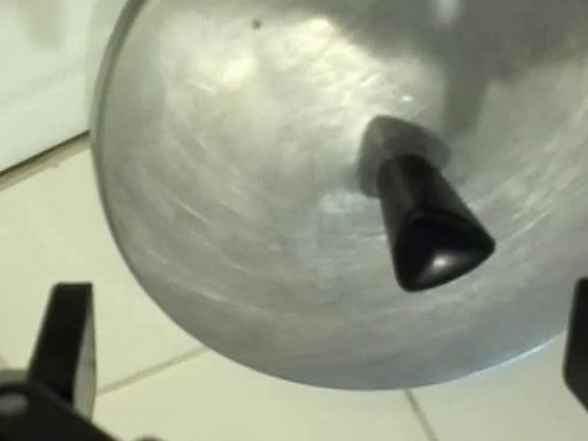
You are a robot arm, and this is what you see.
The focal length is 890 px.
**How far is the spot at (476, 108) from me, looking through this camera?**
Along the camera's viewing axis, the spot at (476, 108) is 8.7 inches out.

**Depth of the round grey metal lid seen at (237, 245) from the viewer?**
Along the camera's viewing axis, the round grey metal lid seen at (237, 245) is 9.2 inches out.

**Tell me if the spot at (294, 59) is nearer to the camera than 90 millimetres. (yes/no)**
No

